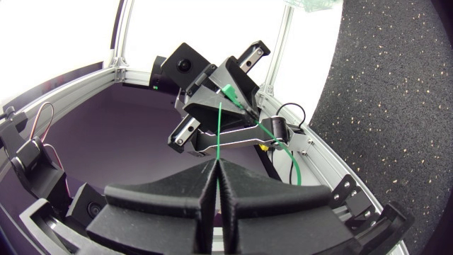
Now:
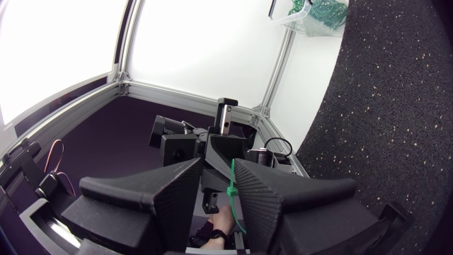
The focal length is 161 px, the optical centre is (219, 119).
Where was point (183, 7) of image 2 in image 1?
out of view
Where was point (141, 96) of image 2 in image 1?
[139, 81]
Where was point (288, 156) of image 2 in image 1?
[301, 126]
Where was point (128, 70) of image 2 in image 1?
[124, 55]
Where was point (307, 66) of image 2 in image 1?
[309, 39]
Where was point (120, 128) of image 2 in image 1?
[117, 125]
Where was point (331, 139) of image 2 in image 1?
[345, 102]
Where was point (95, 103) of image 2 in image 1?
[91, 87]
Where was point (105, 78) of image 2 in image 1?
[101, 63]
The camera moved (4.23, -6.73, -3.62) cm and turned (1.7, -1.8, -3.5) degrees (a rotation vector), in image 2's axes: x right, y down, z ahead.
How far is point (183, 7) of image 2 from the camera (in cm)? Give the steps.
In image 1: out of view, so can't triangulate
Estimated depth ≈ 60.2 cm
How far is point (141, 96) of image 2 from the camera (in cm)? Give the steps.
In image 1: (139, 81)
Lens distortion: too large to triangulate
Estimated depth ≈ 72.7 cm
